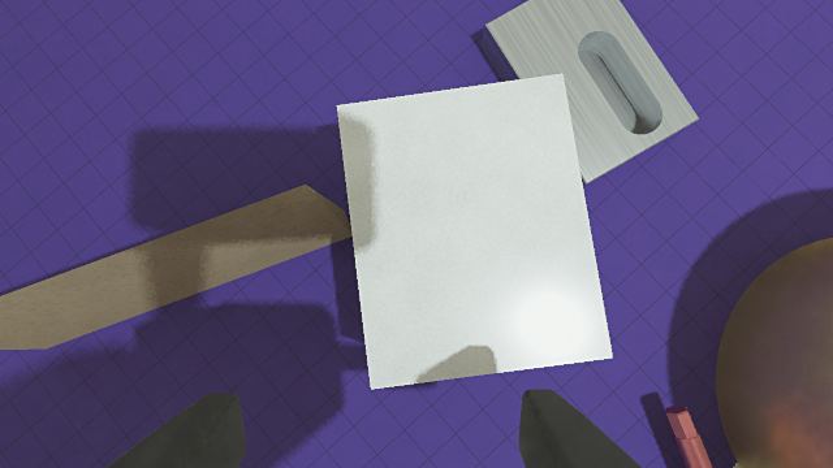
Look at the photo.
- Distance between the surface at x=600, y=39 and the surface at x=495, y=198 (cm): 10.7
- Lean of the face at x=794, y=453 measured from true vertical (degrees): 1
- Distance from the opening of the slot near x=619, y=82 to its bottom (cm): 1.5
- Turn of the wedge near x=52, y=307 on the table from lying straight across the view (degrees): 20
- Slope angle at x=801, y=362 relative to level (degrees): 89
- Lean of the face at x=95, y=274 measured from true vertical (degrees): 12
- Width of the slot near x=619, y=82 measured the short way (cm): 1.9
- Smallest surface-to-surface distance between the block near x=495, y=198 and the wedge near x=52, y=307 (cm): 0.9
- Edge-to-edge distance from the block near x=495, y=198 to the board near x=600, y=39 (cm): 0.5
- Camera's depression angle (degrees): 85
